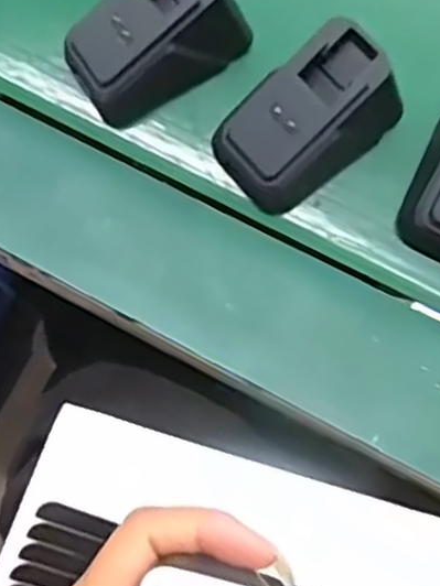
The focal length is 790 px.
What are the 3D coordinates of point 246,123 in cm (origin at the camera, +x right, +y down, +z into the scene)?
(1.0, -6.2, 28.7)

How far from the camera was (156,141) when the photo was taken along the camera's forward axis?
1.016ft

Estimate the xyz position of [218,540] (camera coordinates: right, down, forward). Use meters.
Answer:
(-0.001, 0.078, 0.255)

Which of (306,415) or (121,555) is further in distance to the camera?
(306,415)

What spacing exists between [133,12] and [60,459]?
0.164 meters

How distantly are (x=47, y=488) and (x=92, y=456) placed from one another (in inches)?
0.72

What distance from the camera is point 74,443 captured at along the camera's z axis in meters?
0.279

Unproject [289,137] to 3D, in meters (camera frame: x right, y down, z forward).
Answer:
(0.025, -0.056, 0.282)

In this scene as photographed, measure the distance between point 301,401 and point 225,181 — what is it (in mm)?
89

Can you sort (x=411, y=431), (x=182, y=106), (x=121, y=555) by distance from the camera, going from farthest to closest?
1. (x=182, y=106)
2. (x=411, y=431)
3. (x=121, y=555)

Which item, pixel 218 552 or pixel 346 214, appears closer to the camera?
pixel 218 552

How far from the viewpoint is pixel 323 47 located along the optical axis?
0.277 m

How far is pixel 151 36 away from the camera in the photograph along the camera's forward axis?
284mm

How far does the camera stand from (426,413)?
10.95 inches

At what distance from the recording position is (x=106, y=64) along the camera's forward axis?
0.963ft

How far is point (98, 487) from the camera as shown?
0.283 m

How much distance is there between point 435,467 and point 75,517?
0.125 metres

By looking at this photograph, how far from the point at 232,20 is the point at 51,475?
179 millimetres

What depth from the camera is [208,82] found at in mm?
312

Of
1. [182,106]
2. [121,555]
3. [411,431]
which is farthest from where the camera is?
[182,106]

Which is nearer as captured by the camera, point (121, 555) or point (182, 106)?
point (121, 555)

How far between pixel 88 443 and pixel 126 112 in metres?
0.127

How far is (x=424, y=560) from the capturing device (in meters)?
0.311
